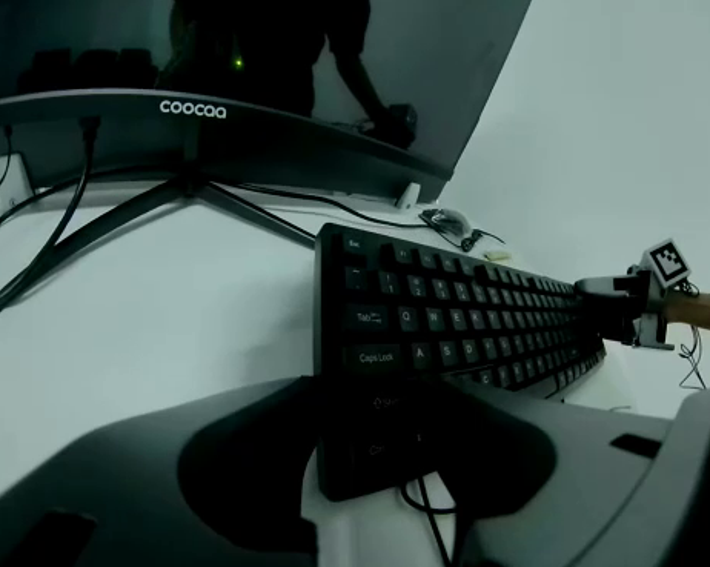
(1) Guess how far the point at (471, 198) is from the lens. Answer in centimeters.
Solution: Close to 68.1 centimeters.
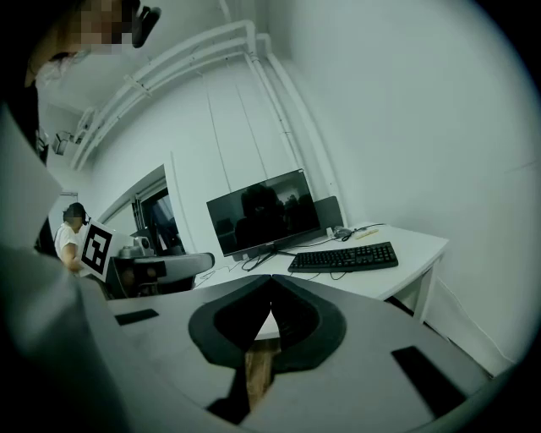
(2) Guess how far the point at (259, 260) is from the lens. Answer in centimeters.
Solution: Close to 78.7 centimeters.
